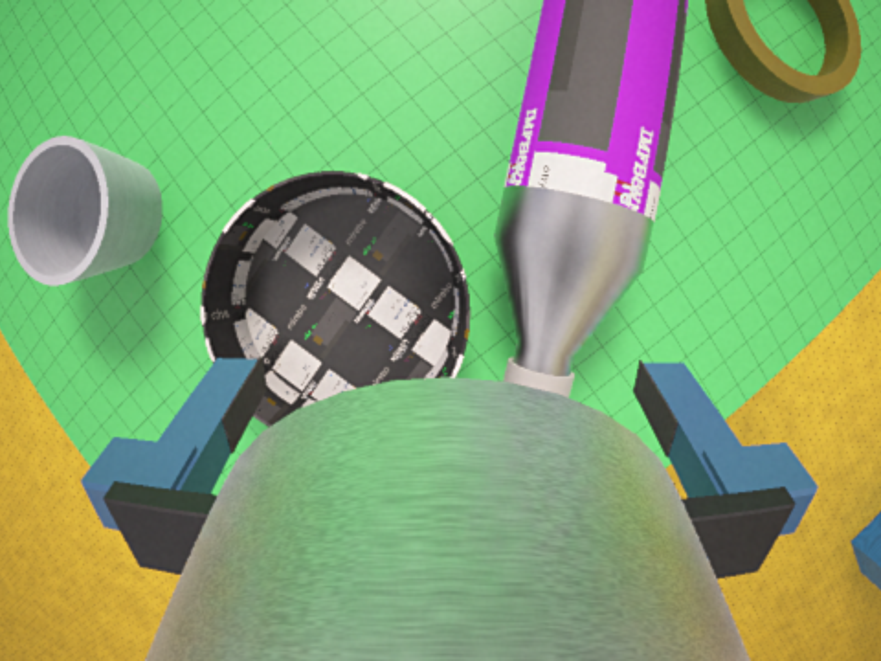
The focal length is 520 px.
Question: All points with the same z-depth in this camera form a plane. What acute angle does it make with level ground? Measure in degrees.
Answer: 10

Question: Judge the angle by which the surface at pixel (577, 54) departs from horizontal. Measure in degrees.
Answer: 33

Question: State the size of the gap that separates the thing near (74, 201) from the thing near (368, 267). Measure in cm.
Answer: 5.0

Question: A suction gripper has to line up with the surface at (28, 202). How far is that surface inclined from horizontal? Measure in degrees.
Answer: 86

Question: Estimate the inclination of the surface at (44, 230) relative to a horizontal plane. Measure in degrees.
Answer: 85

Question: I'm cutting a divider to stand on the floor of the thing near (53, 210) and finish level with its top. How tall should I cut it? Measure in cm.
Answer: 5.0

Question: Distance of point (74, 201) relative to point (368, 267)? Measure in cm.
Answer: 17.4

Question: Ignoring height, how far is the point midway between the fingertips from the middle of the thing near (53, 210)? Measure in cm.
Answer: 19.1

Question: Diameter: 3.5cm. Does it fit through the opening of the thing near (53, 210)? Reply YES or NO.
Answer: YES

